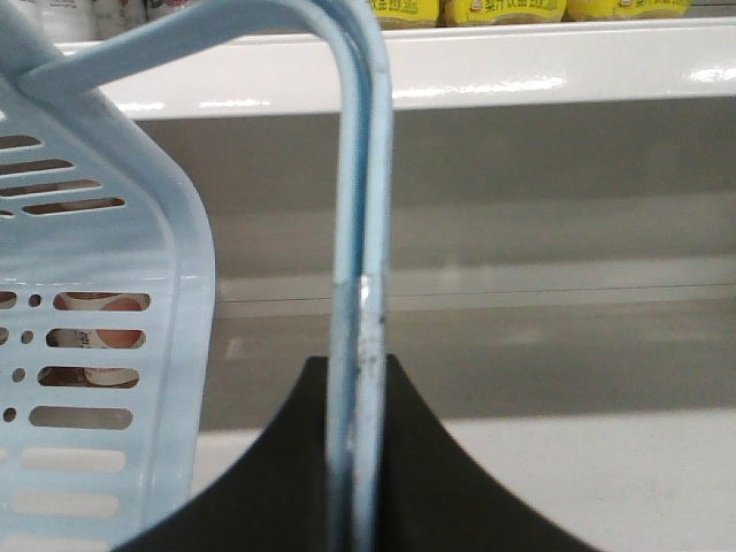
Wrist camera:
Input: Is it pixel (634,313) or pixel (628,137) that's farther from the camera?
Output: Pixel (634,313) is farther.
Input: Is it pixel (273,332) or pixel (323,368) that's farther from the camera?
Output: Pixel (273,332) is farther.
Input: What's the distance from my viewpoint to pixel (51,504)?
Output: Roughly 232 mm from the viewpoint.
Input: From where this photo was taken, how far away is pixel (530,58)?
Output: It's roughly 216 mm from the lens.
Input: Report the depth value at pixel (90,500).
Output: Estimated at 228 mm.
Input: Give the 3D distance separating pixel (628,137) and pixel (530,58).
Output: That's roughly 355 mm.
